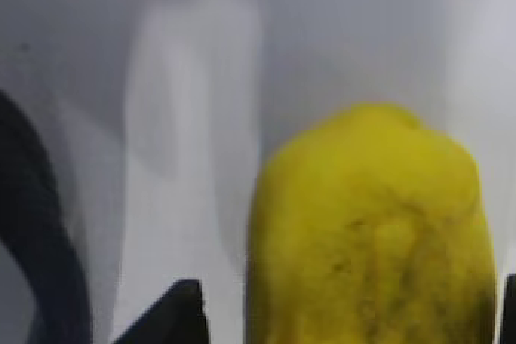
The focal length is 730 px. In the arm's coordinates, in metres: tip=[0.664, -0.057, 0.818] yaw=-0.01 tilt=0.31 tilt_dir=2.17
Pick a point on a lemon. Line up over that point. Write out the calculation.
Lemon: pixel (371, 306)
Spot straight below the gripper: (347, 328)
Gap right in the picture ≈ 0.006 m
Gap up in the picture ≈ 0.009 m
Picture right, in the arm's axes = (cos(yaw), sin(yaw)) = (cos(-0.01), sin(-0.01)) = (1.000, -0.010)
Picture up, in the arm's axes = (-sin(yaw), cos(yaw)) = (0.010, 1.000)
Move = gap right · picture right + gap up · picture up = 0.006 · (1.000, -0.010) + 0.009 · (0.010, 1.000) = (0.006, 0.009) m
New position = tip + move = (0.664, -0.057) + (0.006, 0.009) = (0.670, -0.048) m
Distance to move = √(0.006² + 0.009²) = 0.011 m
Lined up to begin with (within 0.02 m)? 0.011 < 0.02, so yes
